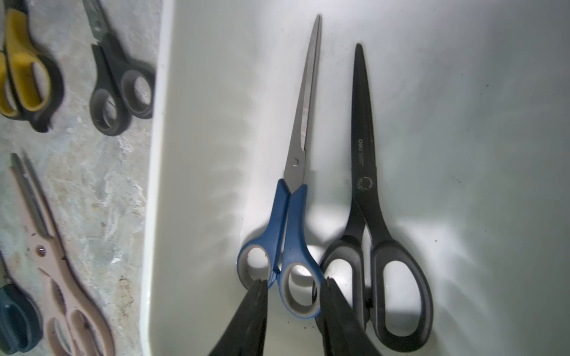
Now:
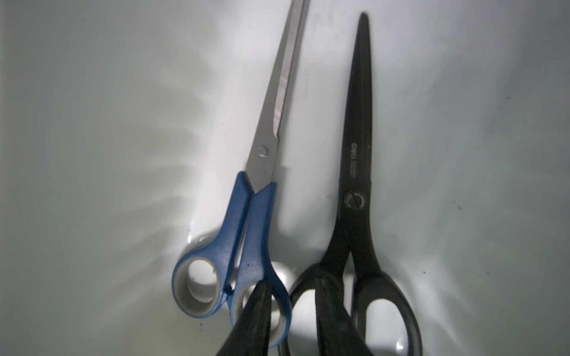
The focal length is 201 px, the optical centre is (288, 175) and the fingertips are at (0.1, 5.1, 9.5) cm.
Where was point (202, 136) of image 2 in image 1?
[248, 147]
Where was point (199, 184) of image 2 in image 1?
[249, 183]
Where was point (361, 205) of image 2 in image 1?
[370, 186]
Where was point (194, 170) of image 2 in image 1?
[245, 172]
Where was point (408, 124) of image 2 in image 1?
[403, 118]
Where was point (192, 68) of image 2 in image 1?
[239, 102]
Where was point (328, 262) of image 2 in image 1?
[348, 234]
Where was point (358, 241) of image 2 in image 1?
[370, 215]
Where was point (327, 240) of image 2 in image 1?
[346, 217]
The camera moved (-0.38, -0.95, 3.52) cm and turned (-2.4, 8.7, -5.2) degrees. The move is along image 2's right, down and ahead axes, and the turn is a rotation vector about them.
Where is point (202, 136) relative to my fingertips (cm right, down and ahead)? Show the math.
In image 1: (248, 147)
Lens distortion: small
Without the rotation = (248, 147) rotated by (2.4, -8.7, 5.2) degrees = (218, 132)
Shift in x = 218 - 202 = 16 px
Pixels from centre = 218 - 288 = -70 px
Depth = (focal length * move right - pixels from centre * move ahead) / shift = (201 * (-0.38) - (-70) * 3.52) / 16 = (-76.38 - (-246.4)) / 16 = 170.02 / 16 = 10.6 cm
Right of the camera = (x - centre x) * depth / focal length = (202 - 288) * 10.6 / 201 = -4.5 cm
Down from the camera = (y - centre y) * depth / focal length = (136 - 175) * 10.6 / 201 = -2.1 cm
From the fingertips = (right, down, depth) - fingertips = (-4.5, -2.1, 10.6) - (0.1, 5.1, 9.5) = (-4.6, -7.2, 1.1) cm
Between the fingers? no
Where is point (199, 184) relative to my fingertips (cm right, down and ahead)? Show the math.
In image 1: (249, 183)
Lens distortion: small
Without the rotation = (249, 183) rotated by (2.4, -8.7, 5.2) degrees = (216, 170)
Shift in x = 216 - 199 = 17 px
Pixels from centre = 216 - 288 = -72 px
Depth = (focal length * move right - pixels from centre * move ahead) / shift = (201 * (-0.38) - (-72) * 3.52) / 17 = (-76.38 - (-253.44)) / 17 = 177.06 / 17 = 10.4 cm
Right of the camera = (x - centre x) * depth / focal length = (199 - 288) * 10.4 / 201 = -4.6 cm
Down from the camera = (y - centre y) * depth / focal length = (184 - 175) * 10.4 / 201 = 0.5 cm
From the fingertips = (right, down, depth) - fingertips = (-4.6, 0.5, 10.4) - (0.1, 5.1, 9.5) = (-4.7, -4.6, 0.9) cm
Between the fingers? no
